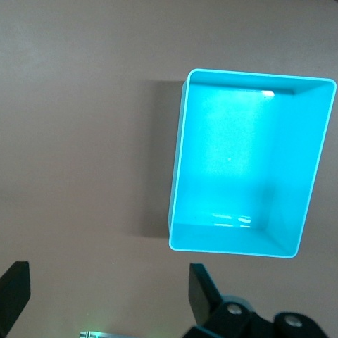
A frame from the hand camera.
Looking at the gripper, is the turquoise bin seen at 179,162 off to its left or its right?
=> Right
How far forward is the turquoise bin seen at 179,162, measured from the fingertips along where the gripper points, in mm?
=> ~310 mm
